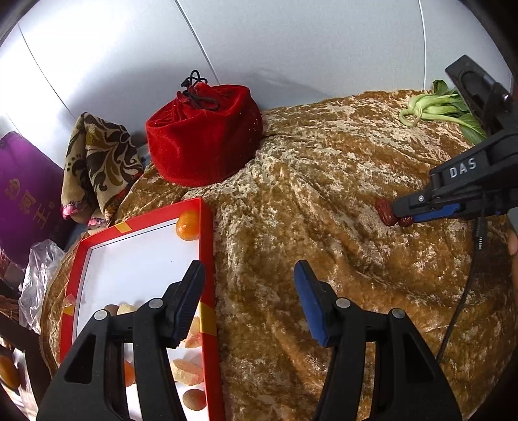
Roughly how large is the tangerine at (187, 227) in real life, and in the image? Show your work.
Physical size ≈ 3.1 cm
Endpoints: (187, 210), (187, 240)
Size in pixels = 240 − 210 = 30 px
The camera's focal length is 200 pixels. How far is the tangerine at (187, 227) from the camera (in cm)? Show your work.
Depth = focal length × physical size ÷ size in pixels = 200 × 3.1 ÷ 30 = 20.7 cm
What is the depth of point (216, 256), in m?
0.196
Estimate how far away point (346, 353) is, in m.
0.048
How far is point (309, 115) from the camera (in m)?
0.267
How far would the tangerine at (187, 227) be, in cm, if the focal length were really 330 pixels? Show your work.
Depth = focal length × physical size ÷ size in pixels = 330 × 3.1 ÷ 30 = 34.1 cm
